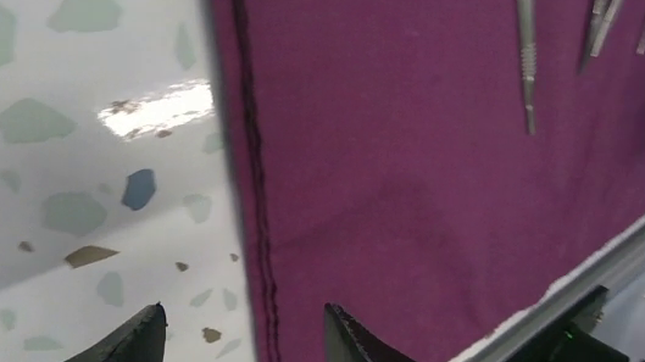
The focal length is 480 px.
1. How far are the gripper fingertips from the purple cloth at x=402, y=201?
13.9 centimeters
